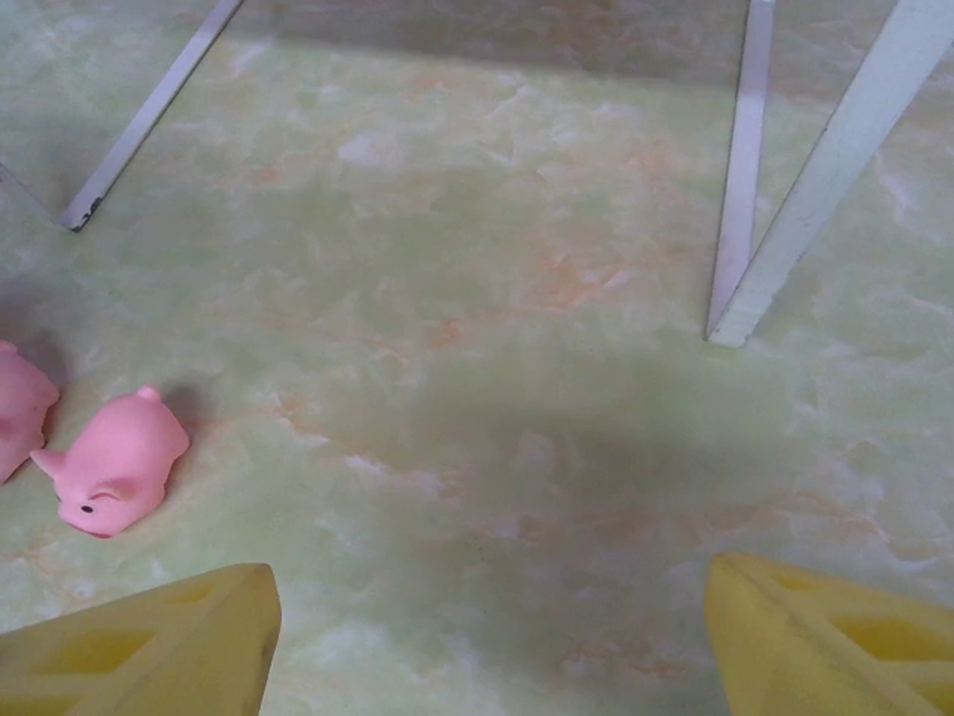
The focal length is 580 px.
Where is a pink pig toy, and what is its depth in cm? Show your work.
Position in the image: (111, 476)
Edges: (88, 422), (148, 513)
Span in the image = √((148 − 88)² + (513 − 422)²) = 109 px
Real span ≈ 3.5 cm
Depth = focal length × real span ÷ span in the image = 580 × 3.5 ÷ 109 = 18.6 cm
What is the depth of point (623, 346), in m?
0.213
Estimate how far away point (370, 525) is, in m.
0.191
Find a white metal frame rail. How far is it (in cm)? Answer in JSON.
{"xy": [915, 38], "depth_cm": 10.1}
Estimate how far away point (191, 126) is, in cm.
28.4
